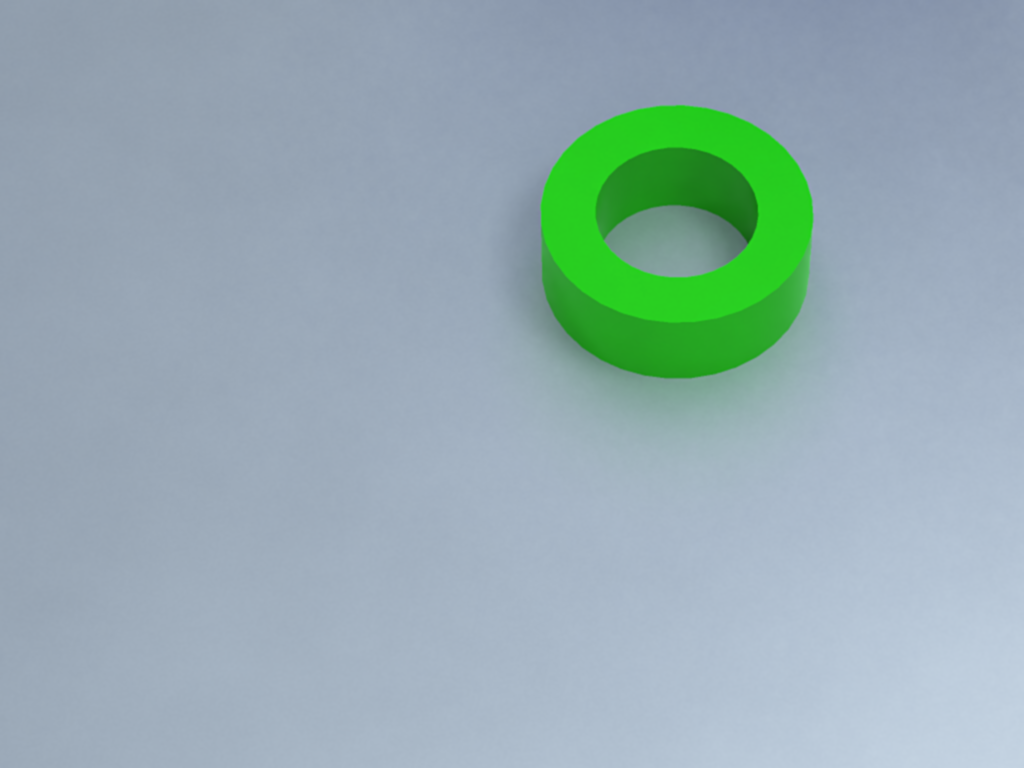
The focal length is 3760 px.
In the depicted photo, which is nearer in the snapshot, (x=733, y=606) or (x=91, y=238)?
(x=733, y=606)

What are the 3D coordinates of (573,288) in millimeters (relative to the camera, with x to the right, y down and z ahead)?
(12, -19, 729)

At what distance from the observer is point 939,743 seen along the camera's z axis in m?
0.69

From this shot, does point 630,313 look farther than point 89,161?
No

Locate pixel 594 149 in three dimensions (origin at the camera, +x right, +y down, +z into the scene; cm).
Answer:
(1.6, -4.7, 74.6)

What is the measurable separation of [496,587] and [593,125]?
0.11 meters

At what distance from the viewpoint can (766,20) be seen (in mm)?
789

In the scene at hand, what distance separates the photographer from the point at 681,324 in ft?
2.37

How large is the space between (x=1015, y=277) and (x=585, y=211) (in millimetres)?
88

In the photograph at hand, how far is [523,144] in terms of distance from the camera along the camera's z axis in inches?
30.38

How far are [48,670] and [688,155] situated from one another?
16.3 cm

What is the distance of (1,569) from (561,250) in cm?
12.4

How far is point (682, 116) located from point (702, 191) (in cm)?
1.6

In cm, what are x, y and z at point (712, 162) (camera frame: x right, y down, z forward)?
(4.0, -4.4, 74.7)

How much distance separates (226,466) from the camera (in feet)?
2.39

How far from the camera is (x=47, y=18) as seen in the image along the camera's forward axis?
0.79 m

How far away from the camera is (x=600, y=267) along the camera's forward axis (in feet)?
2.39

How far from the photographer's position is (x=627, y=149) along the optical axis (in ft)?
2.45

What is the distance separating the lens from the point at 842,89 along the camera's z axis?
77.8 centimetres

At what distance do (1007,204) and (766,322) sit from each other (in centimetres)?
6.3
